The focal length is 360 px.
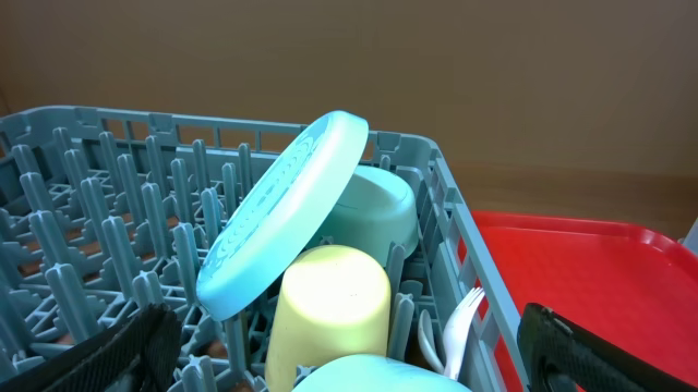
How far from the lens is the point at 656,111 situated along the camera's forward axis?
58.4cm

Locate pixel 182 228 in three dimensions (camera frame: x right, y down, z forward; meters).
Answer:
(-0.118, 0.022, 0.249)

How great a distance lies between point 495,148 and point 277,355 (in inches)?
21.50

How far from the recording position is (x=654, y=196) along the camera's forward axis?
1.852 feet

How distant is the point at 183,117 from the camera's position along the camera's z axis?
428mm

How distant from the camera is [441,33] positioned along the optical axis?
52.0cm

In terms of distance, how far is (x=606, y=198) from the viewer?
548 millimetres

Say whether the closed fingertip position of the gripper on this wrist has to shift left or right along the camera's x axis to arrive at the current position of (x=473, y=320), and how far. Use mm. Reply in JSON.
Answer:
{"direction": "right", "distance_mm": 82}

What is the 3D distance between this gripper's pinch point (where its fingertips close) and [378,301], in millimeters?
85

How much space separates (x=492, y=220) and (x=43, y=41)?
0.69 meters

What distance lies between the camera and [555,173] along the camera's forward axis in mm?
615

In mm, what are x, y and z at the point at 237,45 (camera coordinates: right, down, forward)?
(-168, -228, 527)

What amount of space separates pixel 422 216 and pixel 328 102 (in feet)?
0.87

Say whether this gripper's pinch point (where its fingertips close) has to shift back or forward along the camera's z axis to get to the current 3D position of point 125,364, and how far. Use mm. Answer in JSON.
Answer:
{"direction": "back", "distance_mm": 21}

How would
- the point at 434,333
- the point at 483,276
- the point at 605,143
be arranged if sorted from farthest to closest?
1. the point at 605,143
2. the point at 434,333
3. the point at 483,276

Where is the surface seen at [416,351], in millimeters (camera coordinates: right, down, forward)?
(50, 117, 268)

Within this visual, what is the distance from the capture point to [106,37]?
52.0cm

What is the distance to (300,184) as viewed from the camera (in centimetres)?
19.4

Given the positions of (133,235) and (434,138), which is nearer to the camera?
(133,235)

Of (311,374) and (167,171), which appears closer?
(311,374)

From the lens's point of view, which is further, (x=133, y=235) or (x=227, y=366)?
(x=133, y=235)

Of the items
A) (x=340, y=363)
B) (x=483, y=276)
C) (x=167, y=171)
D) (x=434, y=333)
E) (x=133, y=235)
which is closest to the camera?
(x=340, y=363)

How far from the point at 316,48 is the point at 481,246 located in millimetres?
409

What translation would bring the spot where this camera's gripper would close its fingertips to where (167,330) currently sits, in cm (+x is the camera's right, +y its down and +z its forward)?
(-4.6, 0.0, -0.5)

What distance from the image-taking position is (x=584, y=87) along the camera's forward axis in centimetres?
56.2

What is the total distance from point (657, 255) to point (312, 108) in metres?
0.50

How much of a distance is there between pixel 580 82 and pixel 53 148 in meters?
0.75
